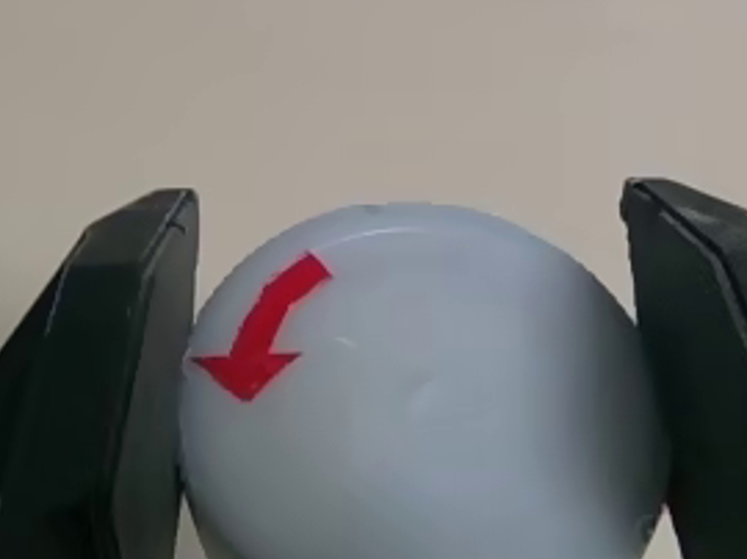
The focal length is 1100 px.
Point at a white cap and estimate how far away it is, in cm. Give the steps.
Location: (427, 452)
Opposite edges: (183, 438), (662, 438)
Apparent size = 662 − 183 = 479 px
Actual size ≈ 4.7 cm
Depth = focal length × actual size / apparent size = 1100 × 4.7 / 479 = 10.8 cm
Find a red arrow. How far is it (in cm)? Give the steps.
Location: (247, 369)
Opposite edges: (219, 384), (328, 274)
Apparent size = √((328 − 219)² + (384 − 274)²) = 155 px
Actual size ≈ 1.6 cm
Depth = focal length × actual size / apparent size = 1100 × 1.6 / 155 = 11.4 cm
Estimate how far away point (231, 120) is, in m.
0.370
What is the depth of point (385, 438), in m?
0.101
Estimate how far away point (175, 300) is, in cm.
11.0
